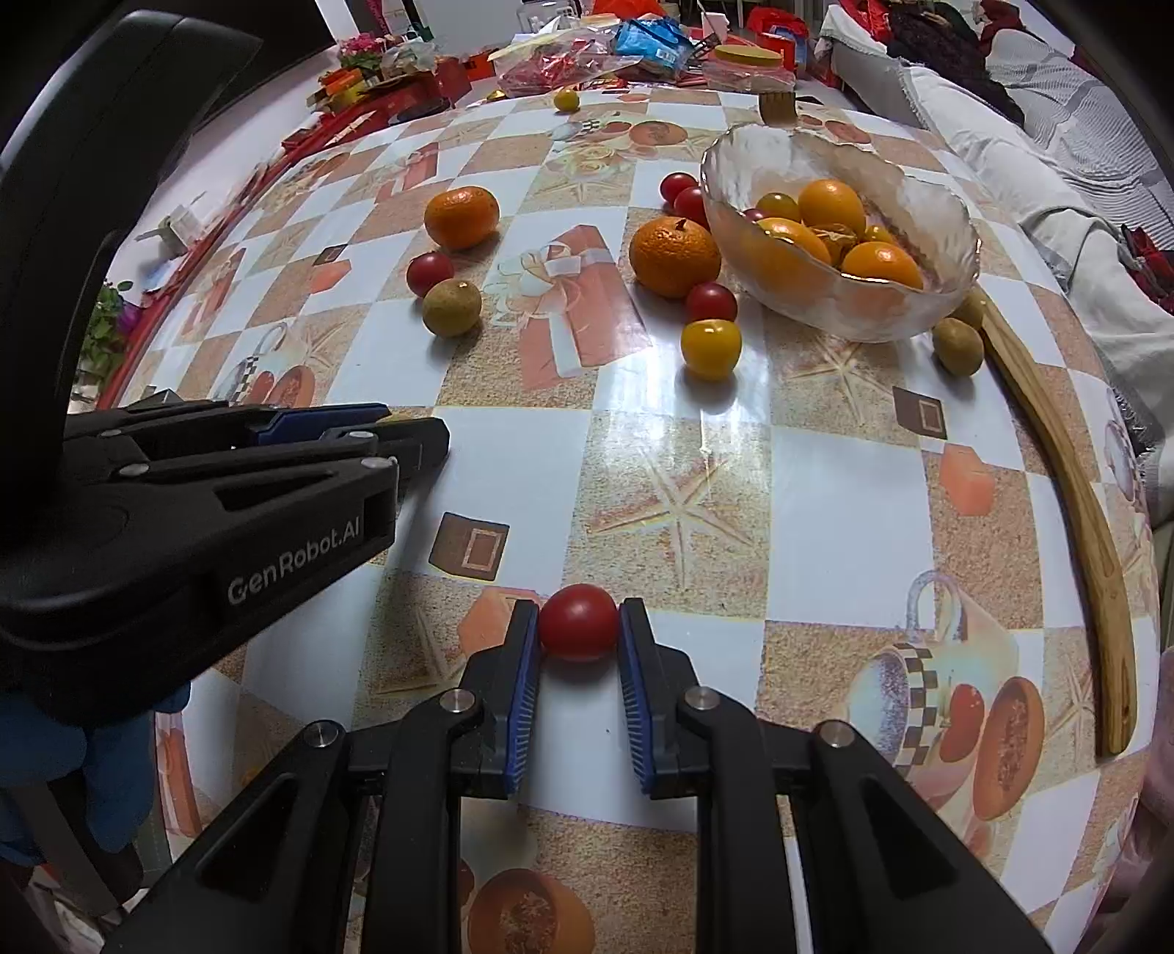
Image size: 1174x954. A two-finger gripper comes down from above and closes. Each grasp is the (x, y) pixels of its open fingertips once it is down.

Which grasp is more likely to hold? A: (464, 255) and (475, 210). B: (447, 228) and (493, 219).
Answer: A

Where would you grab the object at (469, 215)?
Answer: [[405, 256], [533, 215]]

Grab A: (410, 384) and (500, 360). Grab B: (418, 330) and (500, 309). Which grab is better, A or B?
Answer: B

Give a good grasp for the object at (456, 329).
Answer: [[410, 346], [508, 294]]

